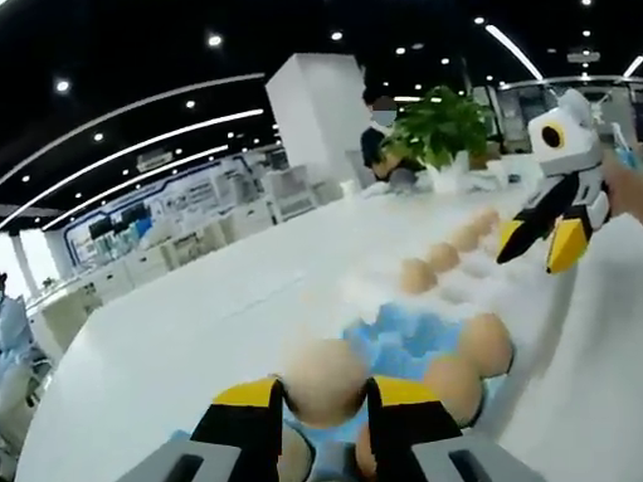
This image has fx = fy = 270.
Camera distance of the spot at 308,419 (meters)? 0.097 m.
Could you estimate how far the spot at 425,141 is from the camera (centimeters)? 68.5 cm.
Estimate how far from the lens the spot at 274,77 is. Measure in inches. 138.0 in.
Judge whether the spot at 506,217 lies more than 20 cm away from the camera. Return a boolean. True
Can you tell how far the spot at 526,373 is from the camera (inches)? 5.3 in.
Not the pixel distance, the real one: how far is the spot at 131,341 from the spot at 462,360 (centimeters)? 53.8 cm.
